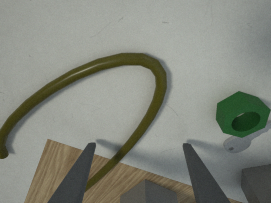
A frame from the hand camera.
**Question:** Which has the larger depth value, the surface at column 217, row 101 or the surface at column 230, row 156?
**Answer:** the surface at column 230, row 156

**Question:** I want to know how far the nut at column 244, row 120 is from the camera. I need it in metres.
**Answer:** 0.12 m

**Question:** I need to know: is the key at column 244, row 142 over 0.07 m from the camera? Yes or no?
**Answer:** yes

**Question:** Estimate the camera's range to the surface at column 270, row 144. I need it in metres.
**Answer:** 0.14 m

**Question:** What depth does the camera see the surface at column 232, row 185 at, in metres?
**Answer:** 0.18 m

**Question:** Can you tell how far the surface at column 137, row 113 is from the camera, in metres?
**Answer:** 0.12 m

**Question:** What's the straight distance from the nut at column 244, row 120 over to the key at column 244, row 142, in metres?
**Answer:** 0.03 m

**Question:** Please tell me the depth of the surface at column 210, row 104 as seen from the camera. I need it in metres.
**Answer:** 0.12 m

